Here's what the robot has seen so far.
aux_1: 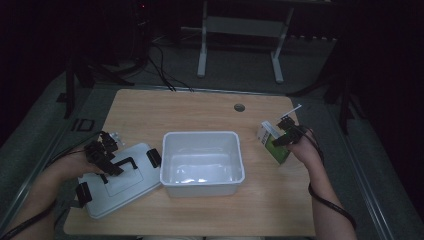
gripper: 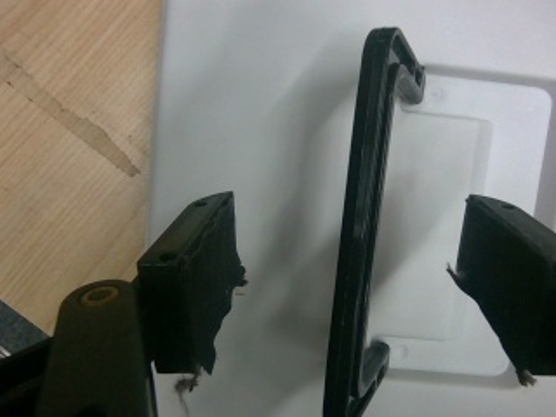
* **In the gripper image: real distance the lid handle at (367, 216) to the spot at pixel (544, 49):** 0.097 metres
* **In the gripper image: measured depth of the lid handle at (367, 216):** 0.089 metres
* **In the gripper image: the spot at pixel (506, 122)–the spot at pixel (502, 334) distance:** 0.081 metres
